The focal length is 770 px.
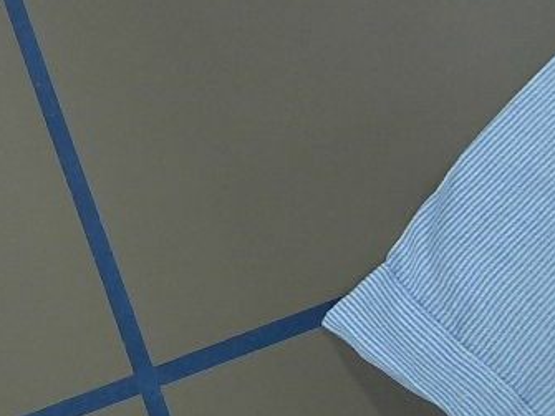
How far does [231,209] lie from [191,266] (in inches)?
1.36

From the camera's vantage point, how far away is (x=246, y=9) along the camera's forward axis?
15.85 inches

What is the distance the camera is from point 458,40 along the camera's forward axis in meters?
0.402

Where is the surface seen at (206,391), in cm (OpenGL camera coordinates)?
(-3.4, -8.9, -37.1)

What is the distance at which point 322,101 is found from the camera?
395 mm

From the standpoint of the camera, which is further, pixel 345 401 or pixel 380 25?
pixel 380 25

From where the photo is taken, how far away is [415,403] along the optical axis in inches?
14.71

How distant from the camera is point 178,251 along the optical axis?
382 millimetres

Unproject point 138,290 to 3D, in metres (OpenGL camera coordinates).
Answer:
(-0.069, -0.041, -0.378)

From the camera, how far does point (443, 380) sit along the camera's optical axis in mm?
364

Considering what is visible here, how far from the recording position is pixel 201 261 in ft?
1.250

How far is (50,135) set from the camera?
390mm

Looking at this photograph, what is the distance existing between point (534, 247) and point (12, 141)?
0.263 meters

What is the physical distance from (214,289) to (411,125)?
0.127m

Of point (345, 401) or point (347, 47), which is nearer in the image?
point (345, 401)

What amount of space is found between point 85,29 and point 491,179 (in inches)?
8.63

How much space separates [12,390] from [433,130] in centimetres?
24.5

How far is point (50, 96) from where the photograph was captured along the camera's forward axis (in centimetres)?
39.3

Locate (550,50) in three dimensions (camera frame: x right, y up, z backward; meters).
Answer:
(0.135, 0.078, -0.404)

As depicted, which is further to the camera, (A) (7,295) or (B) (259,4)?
(B) (259,4)

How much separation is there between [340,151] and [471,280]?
0.087m
